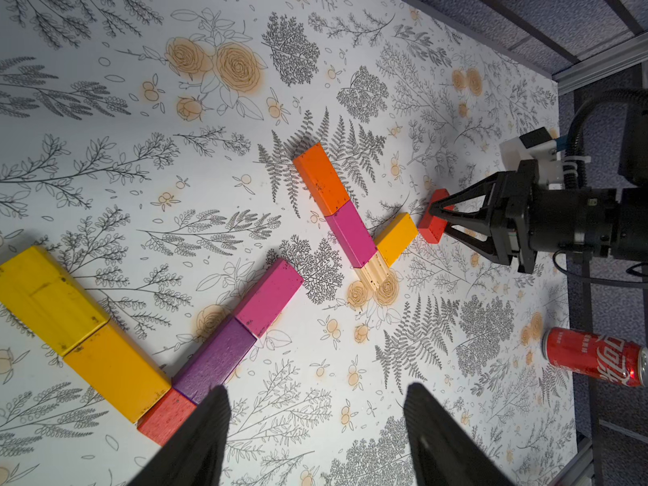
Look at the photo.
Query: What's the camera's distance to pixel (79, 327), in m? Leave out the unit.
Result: 0.164
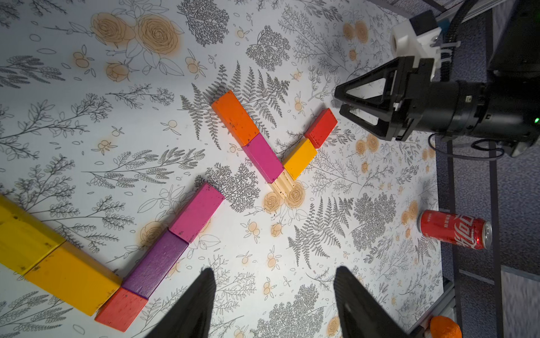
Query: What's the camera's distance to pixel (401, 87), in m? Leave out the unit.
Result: 0.210
